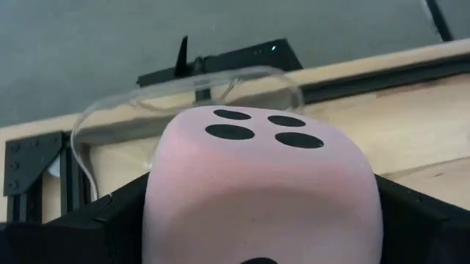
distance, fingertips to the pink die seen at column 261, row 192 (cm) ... 5.0
